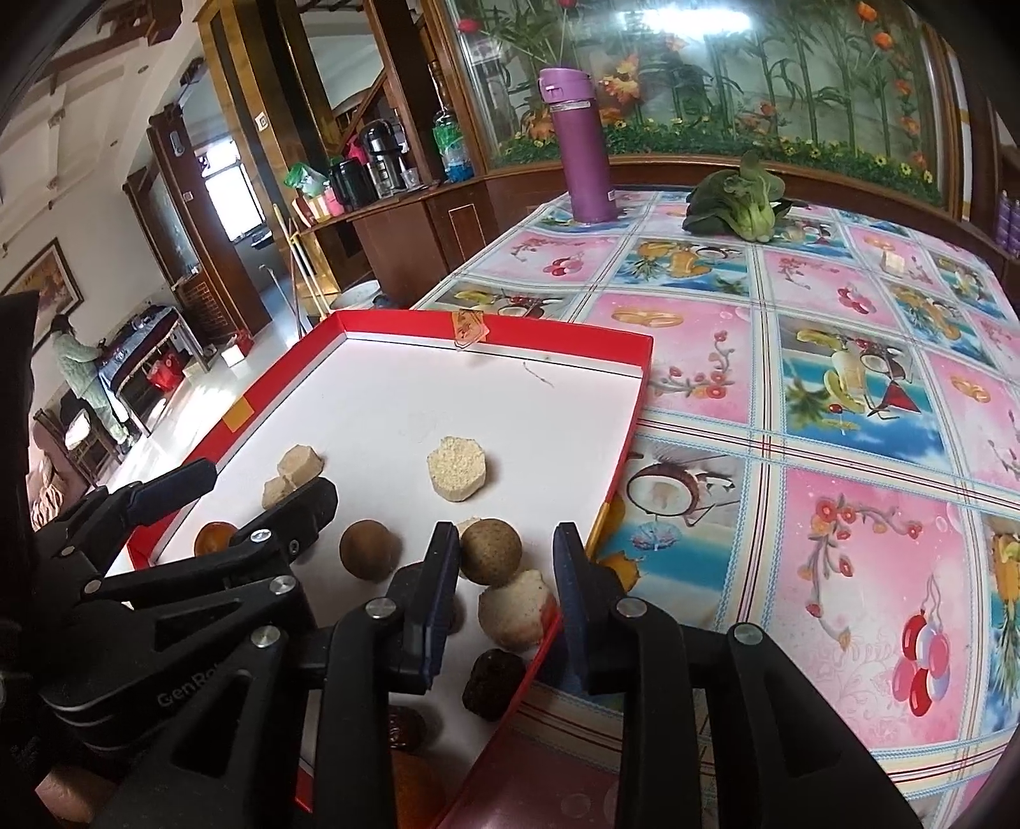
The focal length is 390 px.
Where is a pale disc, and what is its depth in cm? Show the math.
Location: (458, 469)
Edge pixels: (457, 437), (457, 502)
Span in pixels = 502 - 437 = 65 px
Real span: about 3.0 cm
Depth = focal length * real span / span in pixels = 390 * 3.0 / 65 = 18.0 cm
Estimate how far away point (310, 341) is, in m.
0.29
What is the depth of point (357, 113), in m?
1.36
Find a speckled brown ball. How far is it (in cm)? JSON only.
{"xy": [491, 551], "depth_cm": 11.7}
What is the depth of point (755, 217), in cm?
30.5
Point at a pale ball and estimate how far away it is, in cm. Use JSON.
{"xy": [514, 616], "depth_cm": 11.8}
